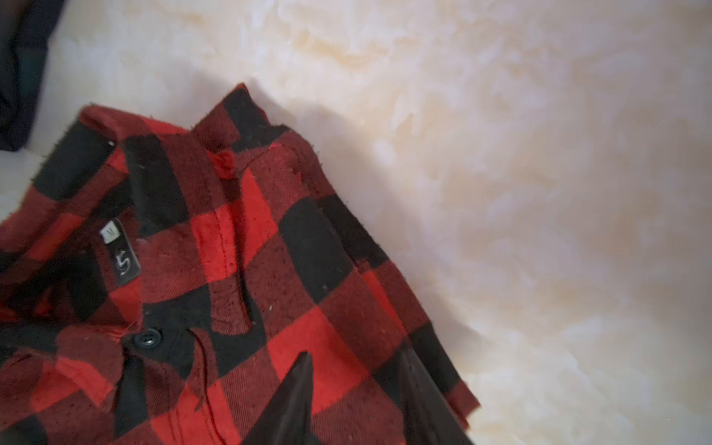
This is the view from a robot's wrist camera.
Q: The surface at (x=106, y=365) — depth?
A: It's about 14.8 centimeters away.
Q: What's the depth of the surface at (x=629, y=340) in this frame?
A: Close to 14.4 centimeters.
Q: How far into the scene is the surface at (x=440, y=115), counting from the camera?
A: I'd estimate 15.2 centimeters.
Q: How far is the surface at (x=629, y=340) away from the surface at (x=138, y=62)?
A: Just about 35.8 centimeters.
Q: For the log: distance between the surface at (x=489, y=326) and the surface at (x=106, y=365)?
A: It comes to 23.3 centimeters.
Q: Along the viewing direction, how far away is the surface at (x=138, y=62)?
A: The camera is 17.7 centimeters from the surface at (x=138, y=62).
